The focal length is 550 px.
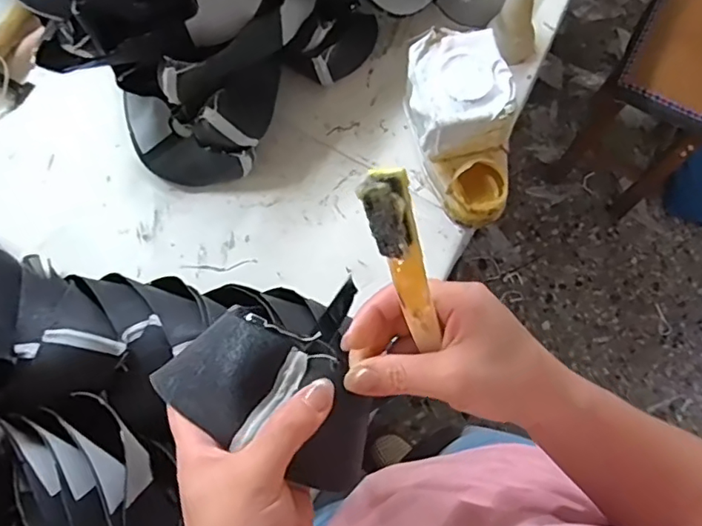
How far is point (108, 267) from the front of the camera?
0.70 metres

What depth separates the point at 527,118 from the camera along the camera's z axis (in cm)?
151.2

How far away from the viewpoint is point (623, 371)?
135.6cm

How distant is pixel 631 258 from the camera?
1.41 m

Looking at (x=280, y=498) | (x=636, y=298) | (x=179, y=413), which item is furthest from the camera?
(x=636, y=298)

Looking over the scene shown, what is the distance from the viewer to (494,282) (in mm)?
1434

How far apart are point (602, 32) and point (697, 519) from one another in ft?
5.30

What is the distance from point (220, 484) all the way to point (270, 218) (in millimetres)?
483

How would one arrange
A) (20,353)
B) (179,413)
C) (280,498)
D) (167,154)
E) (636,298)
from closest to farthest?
(280,498) → (179,413) → (20,353) → (167,154) → (636,298)

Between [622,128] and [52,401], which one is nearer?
[52,401]

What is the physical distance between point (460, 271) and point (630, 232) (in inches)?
18.75

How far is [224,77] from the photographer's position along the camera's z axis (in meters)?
0.64

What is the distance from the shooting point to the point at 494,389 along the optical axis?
287mm

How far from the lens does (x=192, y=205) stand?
2.390ft

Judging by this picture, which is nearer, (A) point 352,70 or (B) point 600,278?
(A) point 352,70

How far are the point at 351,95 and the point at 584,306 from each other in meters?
0.94

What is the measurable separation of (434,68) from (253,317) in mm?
432

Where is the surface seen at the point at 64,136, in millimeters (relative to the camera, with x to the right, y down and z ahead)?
(-379, -169, 769)

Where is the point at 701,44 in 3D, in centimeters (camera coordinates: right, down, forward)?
(67.5, -42.0, 101.1)

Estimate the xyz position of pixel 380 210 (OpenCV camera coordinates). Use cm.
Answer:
(1.4, -2.4, 24.9)

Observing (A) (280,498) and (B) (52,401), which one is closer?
(A) (280,498)

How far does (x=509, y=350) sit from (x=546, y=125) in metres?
1.37

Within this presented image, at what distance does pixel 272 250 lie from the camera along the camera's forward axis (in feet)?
2.33
